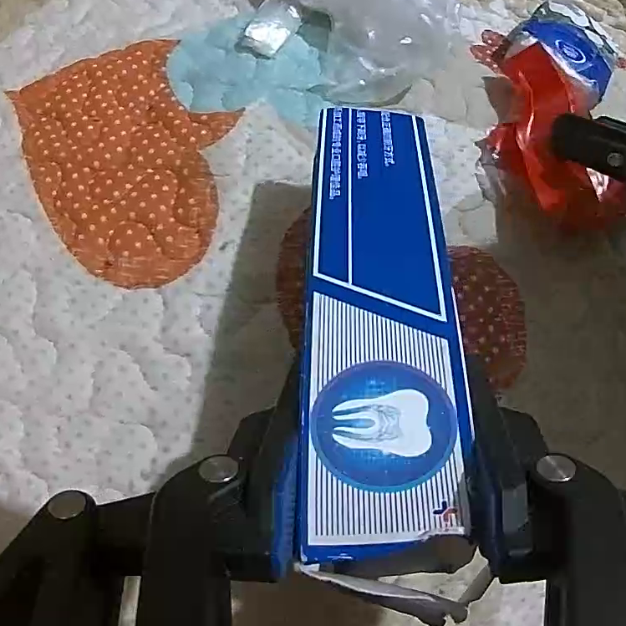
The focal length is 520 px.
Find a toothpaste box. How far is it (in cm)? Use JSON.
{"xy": [384, 392], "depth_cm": 9.4}
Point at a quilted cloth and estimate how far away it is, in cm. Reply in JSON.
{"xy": [22, 267], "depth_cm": 14.4}
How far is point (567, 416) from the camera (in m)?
0.172
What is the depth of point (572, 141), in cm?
18.6
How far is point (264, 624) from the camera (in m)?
0.114
